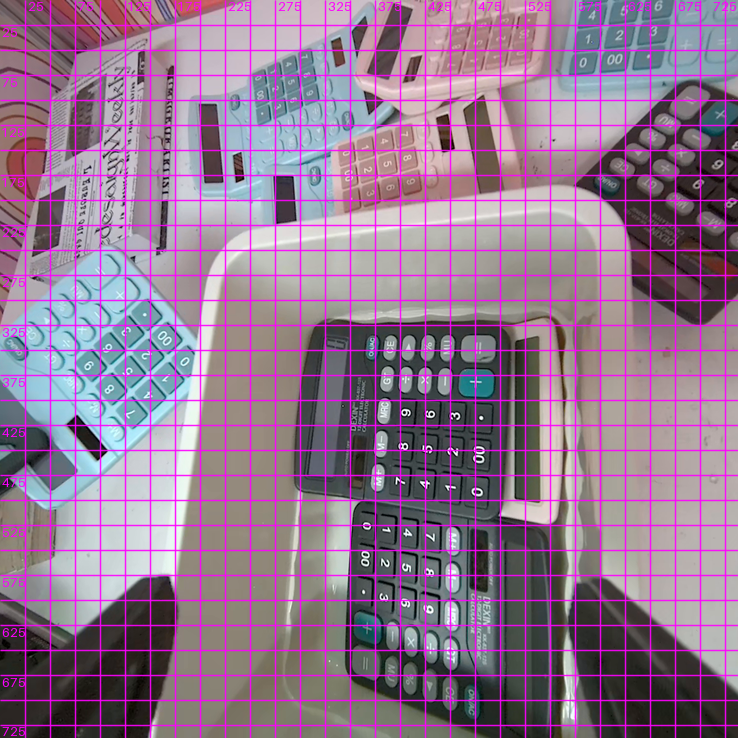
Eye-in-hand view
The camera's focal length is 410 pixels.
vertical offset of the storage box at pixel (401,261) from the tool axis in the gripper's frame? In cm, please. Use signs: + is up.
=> 3.4
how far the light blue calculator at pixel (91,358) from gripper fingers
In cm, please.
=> 29.2
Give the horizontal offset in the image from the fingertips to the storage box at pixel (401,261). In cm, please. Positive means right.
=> 1.0
